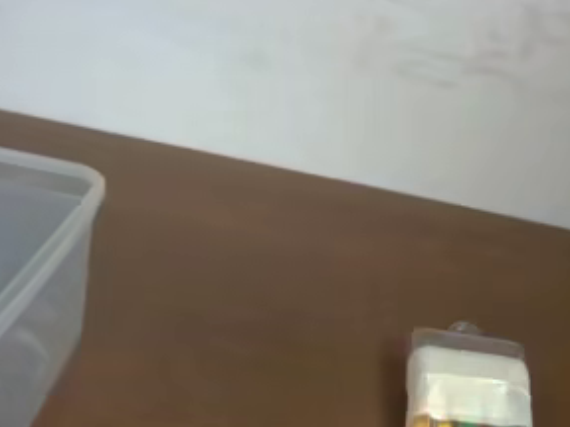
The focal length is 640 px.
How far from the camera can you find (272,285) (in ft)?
1.475

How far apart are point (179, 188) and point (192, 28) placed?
151 mm

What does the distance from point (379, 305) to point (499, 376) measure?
0.125 metres

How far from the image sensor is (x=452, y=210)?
0.620 metres

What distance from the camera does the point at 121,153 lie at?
608 mm

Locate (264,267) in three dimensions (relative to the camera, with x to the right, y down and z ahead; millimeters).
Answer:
(-14, 40, 470)

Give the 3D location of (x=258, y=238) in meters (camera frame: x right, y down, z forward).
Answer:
(-0.020, 0.020, 0.505)

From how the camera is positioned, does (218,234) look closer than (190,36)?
Yes

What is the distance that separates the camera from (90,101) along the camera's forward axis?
0.639 m

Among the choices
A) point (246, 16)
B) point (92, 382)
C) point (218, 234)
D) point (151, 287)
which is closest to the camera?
point (92, 382)

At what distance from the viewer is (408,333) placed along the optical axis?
1.391 feet

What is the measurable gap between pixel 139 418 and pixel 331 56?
0.381 m

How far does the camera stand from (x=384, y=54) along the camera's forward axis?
22.91 inches

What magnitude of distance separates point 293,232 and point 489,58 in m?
0.238

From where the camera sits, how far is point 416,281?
48.8 centimetres

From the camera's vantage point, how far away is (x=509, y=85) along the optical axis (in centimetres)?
57.7

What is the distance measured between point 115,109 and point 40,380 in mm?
379

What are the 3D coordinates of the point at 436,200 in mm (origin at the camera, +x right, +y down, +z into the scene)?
(152, -12, 634)

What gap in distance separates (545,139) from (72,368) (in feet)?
1.514

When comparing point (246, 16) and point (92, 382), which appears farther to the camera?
point (246, 16)

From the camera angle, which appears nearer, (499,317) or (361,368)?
(361,368)

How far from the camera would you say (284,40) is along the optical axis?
1.934 ft

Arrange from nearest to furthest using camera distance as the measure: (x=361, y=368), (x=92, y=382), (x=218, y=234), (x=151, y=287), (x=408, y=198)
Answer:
(x=92, y=382), (x=361, y=368), (x=151, y=287), (x=218, y=234), (x=408, y=198)
